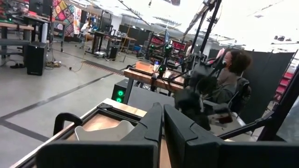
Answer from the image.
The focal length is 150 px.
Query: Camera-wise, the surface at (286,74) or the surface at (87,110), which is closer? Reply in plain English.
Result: Of the surface at (87,110) and the surface at (286,74), the one nearer the lens is the surface at (87,110).
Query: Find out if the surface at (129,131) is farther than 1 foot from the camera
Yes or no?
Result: Yes.
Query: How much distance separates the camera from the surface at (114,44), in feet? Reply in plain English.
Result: Seen from the camera, the surface at (114,44) lies at a depth of 19.0 feet.
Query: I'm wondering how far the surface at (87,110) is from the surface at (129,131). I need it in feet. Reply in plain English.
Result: Taking depth into account, the surface at (129,131) and the surface at (87,110) are 6.5 feet apart.
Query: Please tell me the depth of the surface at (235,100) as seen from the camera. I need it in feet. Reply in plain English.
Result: The distance between the lens and the surface at (235,100) is 6.9 feet.
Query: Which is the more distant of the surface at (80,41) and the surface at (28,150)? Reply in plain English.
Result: Of the surface at (80,41) and the surface at (28,150), the more distant from the viewpoint is the surface at (80,41).
